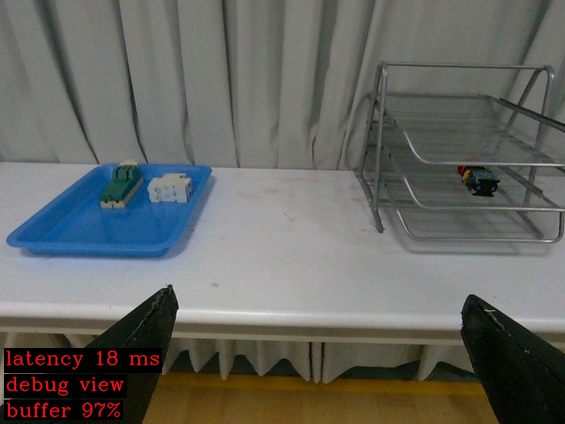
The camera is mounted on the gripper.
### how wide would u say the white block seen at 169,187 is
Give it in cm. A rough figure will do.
8 centimeters.

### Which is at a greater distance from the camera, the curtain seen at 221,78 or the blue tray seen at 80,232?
The curtain.

